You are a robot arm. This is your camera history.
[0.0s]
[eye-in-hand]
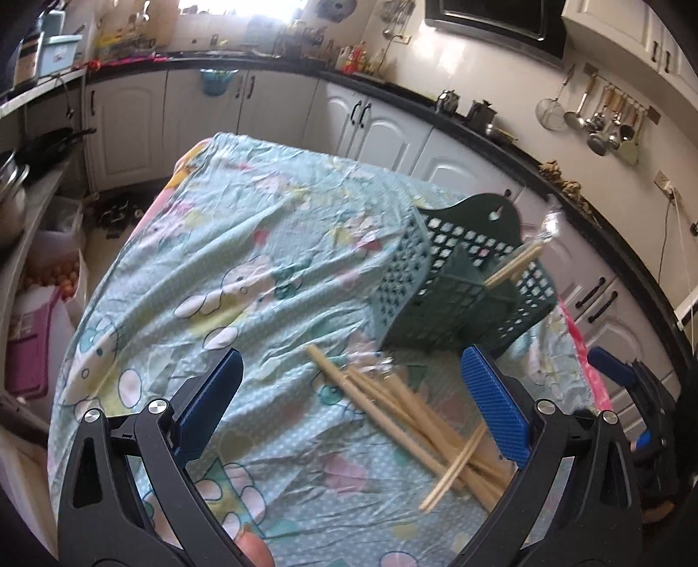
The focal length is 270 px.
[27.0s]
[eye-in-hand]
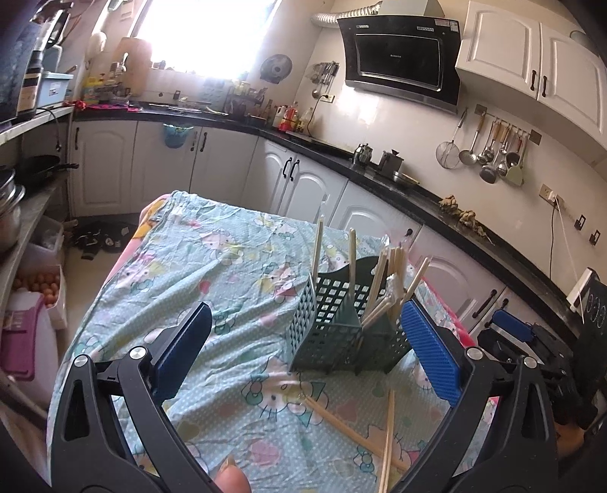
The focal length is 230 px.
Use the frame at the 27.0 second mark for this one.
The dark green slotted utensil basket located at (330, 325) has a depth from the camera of 24.3 centimeters.
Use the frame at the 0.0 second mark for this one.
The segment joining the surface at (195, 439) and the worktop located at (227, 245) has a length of 24.6 centimeters.
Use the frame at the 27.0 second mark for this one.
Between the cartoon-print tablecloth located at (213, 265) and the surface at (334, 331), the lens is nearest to the surface at (334, 331).
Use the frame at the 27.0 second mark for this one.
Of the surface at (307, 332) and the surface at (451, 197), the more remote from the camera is the surface at (451, 197).
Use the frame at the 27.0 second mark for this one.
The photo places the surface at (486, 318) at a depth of 59.2 centimeters.
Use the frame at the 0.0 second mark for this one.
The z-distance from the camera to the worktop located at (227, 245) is 27.6 centimeters.
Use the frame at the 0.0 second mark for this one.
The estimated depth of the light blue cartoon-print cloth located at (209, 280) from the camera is 24.7 centimeters.
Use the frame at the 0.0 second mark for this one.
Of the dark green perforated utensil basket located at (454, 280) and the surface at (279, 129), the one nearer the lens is the dark green perforated utensil basket located at (454, 280).
